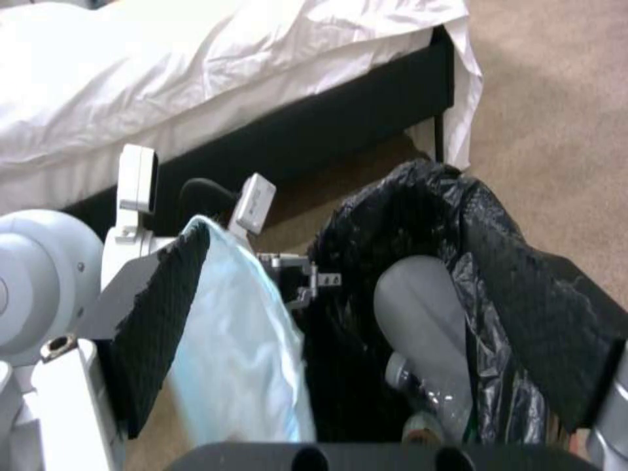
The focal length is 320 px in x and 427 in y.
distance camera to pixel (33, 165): 77 centimeters.
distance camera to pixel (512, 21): 161 centimeters.
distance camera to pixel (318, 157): 89 centimeters.
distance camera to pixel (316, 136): 86 centimeters.
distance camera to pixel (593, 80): 111 centimeters.
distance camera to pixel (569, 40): 132 centimeters.
